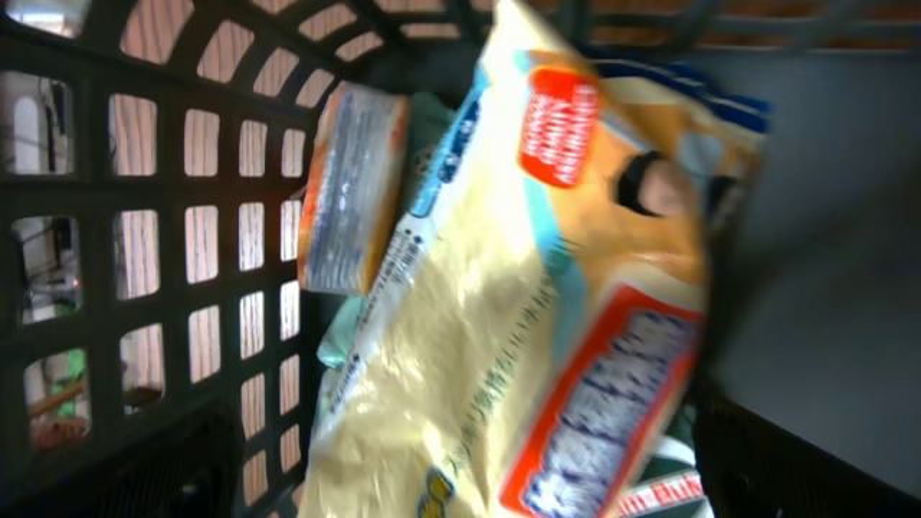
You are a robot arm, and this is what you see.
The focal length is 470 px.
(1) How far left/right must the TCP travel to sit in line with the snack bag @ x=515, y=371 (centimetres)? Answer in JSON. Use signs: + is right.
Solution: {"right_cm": 1.8}
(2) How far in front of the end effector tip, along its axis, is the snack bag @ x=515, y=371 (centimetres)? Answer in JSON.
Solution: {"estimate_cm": 5.1}
